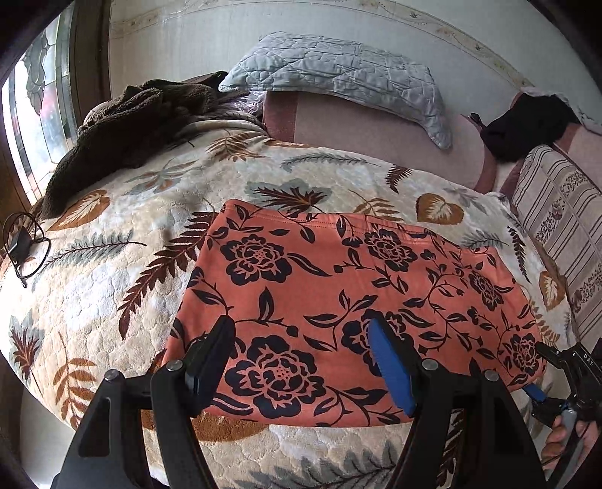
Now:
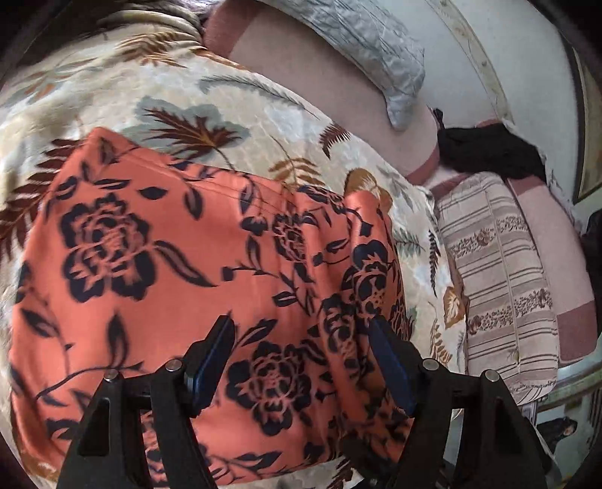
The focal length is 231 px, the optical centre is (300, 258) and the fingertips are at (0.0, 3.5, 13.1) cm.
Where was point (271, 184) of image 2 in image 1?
[356, 215]
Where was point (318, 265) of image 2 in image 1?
[404, 260]
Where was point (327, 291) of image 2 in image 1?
[415, 276]
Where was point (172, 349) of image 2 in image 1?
[304, 311]
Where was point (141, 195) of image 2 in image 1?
[272, 233]
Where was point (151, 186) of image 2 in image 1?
[278, 229]
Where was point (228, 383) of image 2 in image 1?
[343, 335]
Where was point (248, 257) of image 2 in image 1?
[350, 259]
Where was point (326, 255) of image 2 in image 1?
[408, 254]
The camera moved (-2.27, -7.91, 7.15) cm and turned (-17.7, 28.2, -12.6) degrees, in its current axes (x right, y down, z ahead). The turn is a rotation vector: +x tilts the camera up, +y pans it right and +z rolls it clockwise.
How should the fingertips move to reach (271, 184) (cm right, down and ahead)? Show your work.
Match in image 1: (356, 215)
Lens distortion: small
Corrected for the turn = (356, 215) rotated by (17.7, -28.2, 12.6) degrees = (257, 136)
Parallax in y = 136 - 184 = -48 px
Pixels from centre = 136 - 258 = -122 px
Depth = (focal length * move down - pixels from centre * move ahead) / parallax = (231 * (-7.91) - (-122) * 7.15) / (-48) = (-1827.21 - (-872.3)) / (-48) = -954.91 / (-48) = 19.9 cm
Right of the camera ~ -2.6 cm
Down from the camera ~ -6.7 cm
Offset = (right, down, depth) - fingertips = (-2.6, -6.7, 19.9) - (0.0, 3.5, 13.1) = (-2.6, -10.2, 6.8) cm
Between the fingers? no
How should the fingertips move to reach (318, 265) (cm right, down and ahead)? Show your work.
Match in image 1: (404, 260)
Lens distortion: small
Corrected for the turn = (404, 260) rotated by (17.7, -28.2, 12.6) degrees = (290, 198)
Parallax in y = 198 - 265 = -67 px
Pixels from centre = 198 - 258 = -60 px
Depth = (focal length * move down - pixels from centre * move ahead) / parallax = (231 * (-7.91) - (-60) * 7.15) / (-67) = (-1827.21 - (-429)) / (-67) = -1398.21 / (-67) = 20.9 cm
Right of the camera = (x - centre x) * depth / focal length = (318 - 300) * 20.9 / 231 = 1.6 cm
Down from the camera = (y - centre y) * depth / focal length = (265 - 258) * 20.9 / 231 = 0.6 cm
Offset = (right, down, depth) - fingertips = (1.6, 0.6, 20.9) - (0.0, 3.5, 13.1) = (1.6, -2.9, 7.8) cm
Between the fingers? no
